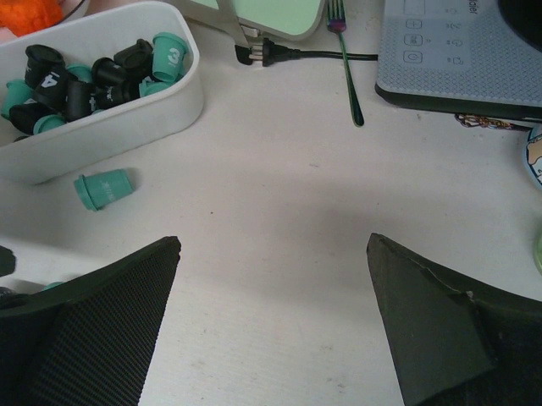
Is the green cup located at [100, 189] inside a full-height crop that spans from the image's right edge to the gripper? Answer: No
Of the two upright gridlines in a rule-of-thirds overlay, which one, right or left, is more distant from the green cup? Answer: Right
